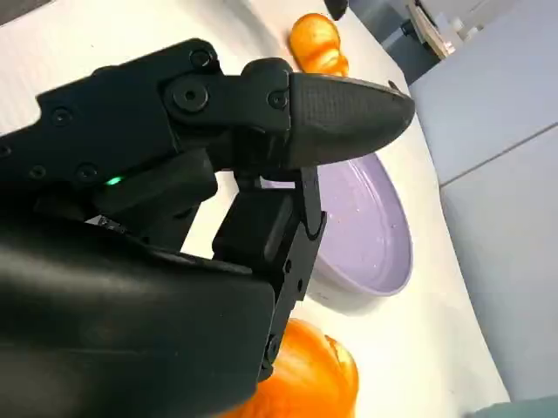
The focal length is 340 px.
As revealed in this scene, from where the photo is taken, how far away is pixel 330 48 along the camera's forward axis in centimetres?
37.4
